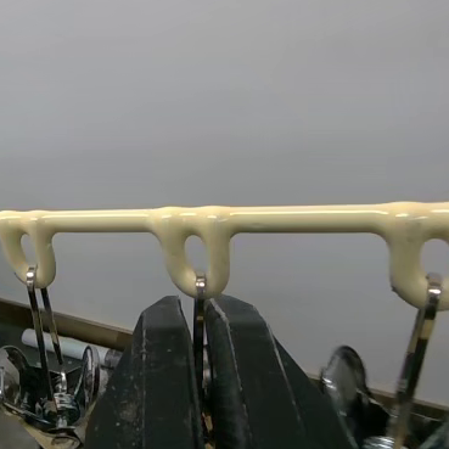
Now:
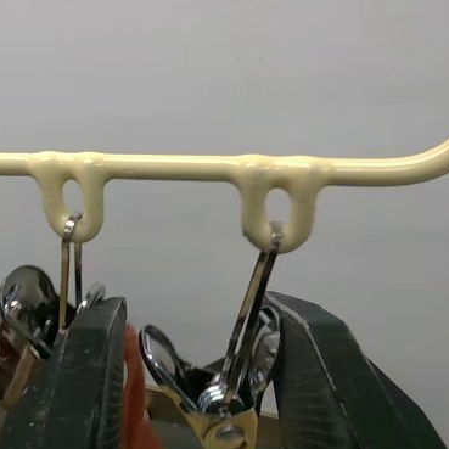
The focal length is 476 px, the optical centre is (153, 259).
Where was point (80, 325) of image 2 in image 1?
on the gripper
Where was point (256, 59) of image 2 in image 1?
[342, 20]
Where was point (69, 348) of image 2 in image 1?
on the gripper
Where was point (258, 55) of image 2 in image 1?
[345, 16]
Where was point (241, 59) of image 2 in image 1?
[326, 22]
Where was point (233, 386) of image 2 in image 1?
on the gripper
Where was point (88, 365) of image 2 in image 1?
on the gripper
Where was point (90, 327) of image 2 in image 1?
on the gripper
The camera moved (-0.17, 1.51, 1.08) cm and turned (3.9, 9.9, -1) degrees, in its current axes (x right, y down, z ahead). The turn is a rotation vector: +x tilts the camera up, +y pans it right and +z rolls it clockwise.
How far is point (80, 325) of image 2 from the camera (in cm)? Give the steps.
Same point in image 1: it moves with the camera, so can't triangulate
Estimated depth ~ 8.3 cm
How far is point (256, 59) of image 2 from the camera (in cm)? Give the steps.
Same point in image 1: (342, 20)
Lens distortion: small
Corrected for the turn = (342, 20) rotated by (-3.9, -9.9, 1) degrees = (251, 72)
Disparity in y = 72 - 59 = 13 px
Pixels from centre = 72 - 259 = -187 px
Depth = (focal length * move down - pixels from centre * move ahead) / disparity = (476 * 1.51 - (-187) * 1.08) / 13 = (718.76 - (-201.96)) / 13 = 920.72 / 13 = 70.8 cm
